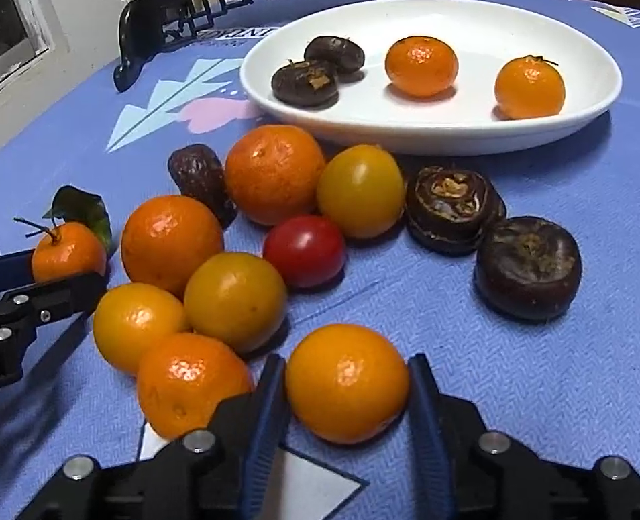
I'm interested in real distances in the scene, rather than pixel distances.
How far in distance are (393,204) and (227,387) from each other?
93mm

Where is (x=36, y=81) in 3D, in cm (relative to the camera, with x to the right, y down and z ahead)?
(-90.1, -55.4, 98.1)

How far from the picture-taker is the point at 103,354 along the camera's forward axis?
13.9 centimetres

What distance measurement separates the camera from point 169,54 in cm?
43.1

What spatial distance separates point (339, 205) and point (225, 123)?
157 mm

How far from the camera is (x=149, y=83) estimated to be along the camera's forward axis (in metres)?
0.370

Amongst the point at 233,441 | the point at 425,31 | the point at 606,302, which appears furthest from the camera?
the point at 425,31

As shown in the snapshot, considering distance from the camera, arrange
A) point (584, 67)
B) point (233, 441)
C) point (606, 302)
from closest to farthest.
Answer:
point (233, 441) → point (606, 302) → point (584, 67)

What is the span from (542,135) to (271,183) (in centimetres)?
12.3

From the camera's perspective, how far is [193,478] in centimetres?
6.7

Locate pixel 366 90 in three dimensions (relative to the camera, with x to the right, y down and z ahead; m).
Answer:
(0.030, -0.112, 0.256)

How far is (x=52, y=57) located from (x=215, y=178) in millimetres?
1296

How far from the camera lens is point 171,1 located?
39.7 centimetres

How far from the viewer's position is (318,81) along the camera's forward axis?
232mm

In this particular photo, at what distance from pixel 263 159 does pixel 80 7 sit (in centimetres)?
136.1

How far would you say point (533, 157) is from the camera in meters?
0.195

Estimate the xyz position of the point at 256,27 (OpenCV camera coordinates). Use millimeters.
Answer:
(-80, -278, 436)

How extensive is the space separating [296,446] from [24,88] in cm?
136.9

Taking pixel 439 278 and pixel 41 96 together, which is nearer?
pixel 439 278

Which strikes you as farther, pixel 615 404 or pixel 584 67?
pixel 584 67

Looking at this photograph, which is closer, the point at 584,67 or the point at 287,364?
the point at 287,364

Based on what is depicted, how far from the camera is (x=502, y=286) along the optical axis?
13.1 centimetres

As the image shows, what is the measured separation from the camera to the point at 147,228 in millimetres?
152
